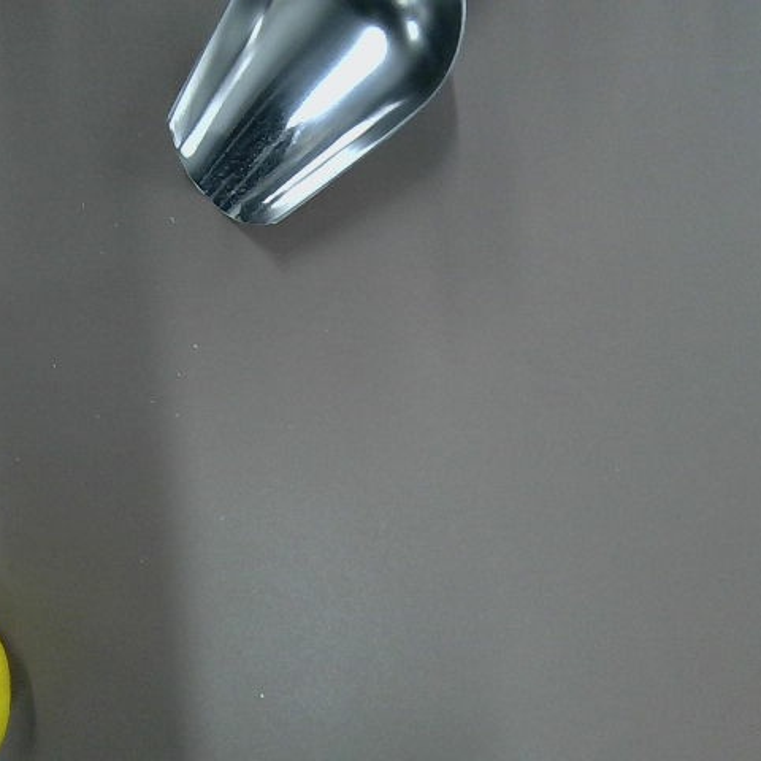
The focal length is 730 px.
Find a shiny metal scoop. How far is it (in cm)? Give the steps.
Pixel: (300, 86)
Endpoints: (172, 111), (416, 111)
Span in the image = 416 - 172 = 244 px
Physical span ≈ 11.3 cm
Distance = focal length · physical span / span in the image = 730 · 11.3 / 244 = 33.8 cm
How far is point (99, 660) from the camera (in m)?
0.372
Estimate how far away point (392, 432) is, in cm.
36.3
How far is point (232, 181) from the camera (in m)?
0.344
